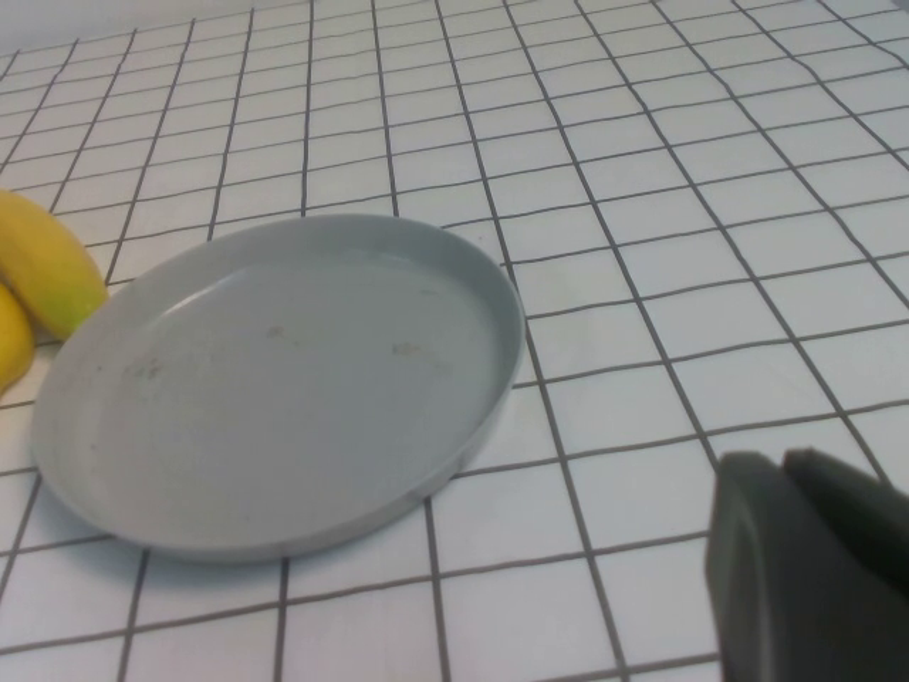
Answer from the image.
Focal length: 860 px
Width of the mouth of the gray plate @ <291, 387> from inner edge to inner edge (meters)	0.183
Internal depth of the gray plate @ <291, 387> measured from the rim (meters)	0.015
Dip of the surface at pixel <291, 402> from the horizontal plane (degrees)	1
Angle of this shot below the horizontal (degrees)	40
